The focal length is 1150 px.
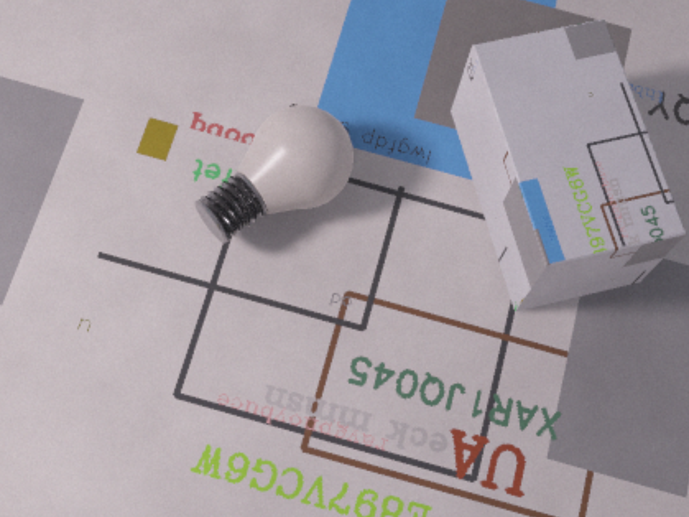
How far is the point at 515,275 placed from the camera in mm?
561

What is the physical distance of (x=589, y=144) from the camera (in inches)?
20.91

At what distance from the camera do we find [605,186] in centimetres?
52.4

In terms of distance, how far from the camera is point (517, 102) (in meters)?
0.54

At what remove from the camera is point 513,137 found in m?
0.53

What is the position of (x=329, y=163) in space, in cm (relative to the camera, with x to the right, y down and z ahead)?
(-0.7, -4.5, 54.9)

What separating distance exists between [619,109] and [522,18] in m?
0.12

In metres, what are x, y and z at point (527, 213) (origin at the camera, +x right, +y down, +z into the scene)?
(0.083, -0.021, 0.521)

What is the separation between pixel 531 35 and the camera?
1.800 ft

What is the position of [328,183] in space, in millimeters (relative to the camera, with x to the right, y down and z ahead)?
(-8, -36, 553)

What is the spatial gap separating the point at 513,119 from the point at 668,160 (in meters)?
0.12

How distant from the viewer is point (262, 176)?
0.55 meters

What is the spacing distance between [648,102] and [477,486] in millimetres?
231

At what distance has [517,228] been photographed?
1.774ft

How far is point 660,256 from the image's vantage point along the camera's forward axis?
1.790ft
